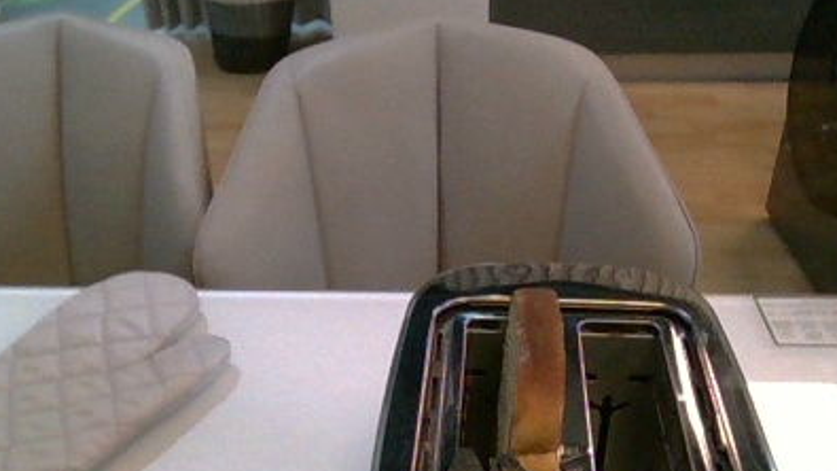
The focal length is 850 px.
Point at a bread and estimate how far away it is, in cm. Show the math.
Location: (535, 376)
Endpoints: (503, 394), (564, 397)
Span in pixels = √((564 - 503)² + (397 - 394)²) = 61 px
True span ≈ 2.3 cm
Distance from the camera = focal length · true span / span in pixels = 850 · 2.3 / 61 = 32.0 cm
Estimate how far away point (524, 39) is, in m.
0.891
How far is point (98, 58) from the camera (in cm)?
93.7
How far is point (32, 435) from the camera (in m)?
0.572
